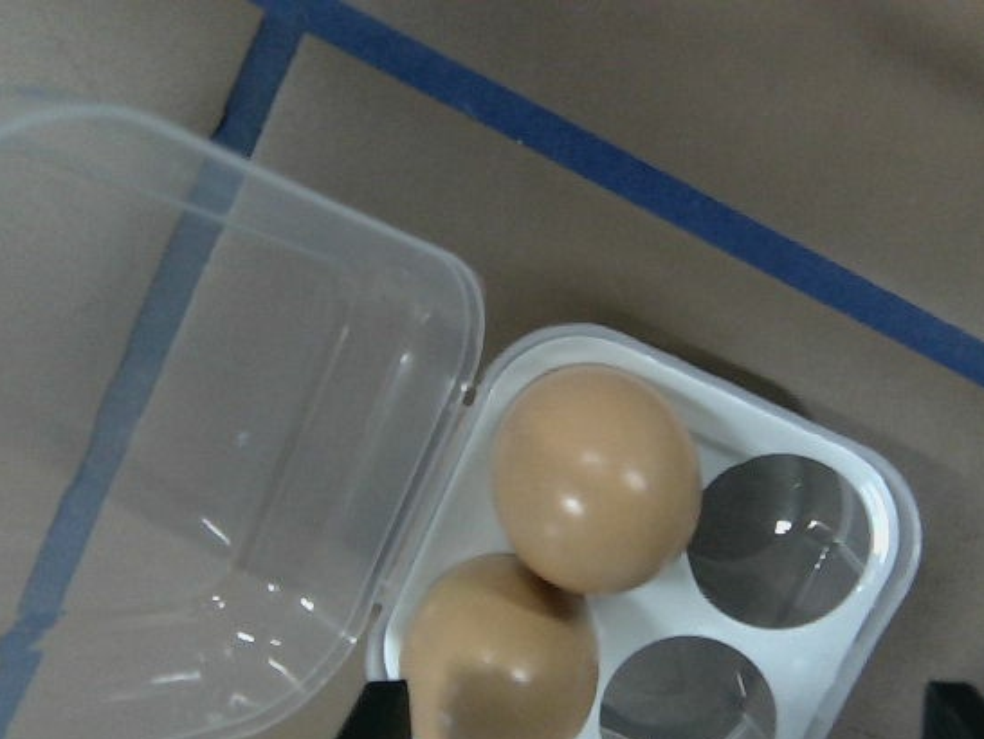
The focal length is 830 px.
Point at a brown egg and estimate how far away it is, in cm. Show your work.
Pixel: (595, 458)
Edge pixels: (596, 364), (596, 592)
Size in pixels = 592 - 364 = 228 px
Physical size ~ 4.4 cm
Depth = focal length * physical size / size in pixels = 830 * 4.4 / 228 = 16.0 cm
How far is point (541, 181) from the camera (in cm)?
20.2
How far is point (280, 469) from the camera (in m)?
0.210
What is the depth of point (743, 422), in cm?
17.5
